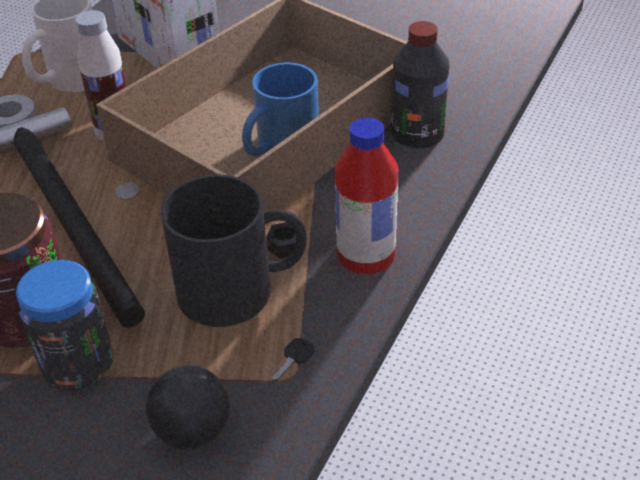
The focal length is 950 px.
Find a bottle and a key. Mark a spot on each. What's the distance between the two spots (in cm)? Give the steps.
Bottle: pixel (420, 88), depth: about 99.7 cm
Key: pixel (295, 355), depth: about 83.2 cm
Gap across the image: about 29.0 cm
Depth gap = 99.7 - 83.2 = 16.5 cm
Distance = sqrt(gap across the image^2 + depth gap^2) = sqrt(29.0^2 + 16.5^2) = 33.4 cm
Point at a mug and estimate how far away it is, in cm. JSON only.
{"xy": [56, 43], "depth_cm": 109.9}
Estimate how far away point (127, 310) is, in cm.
84.9
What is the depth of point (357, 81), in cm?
114.0
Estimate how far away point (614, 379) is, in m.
1.937
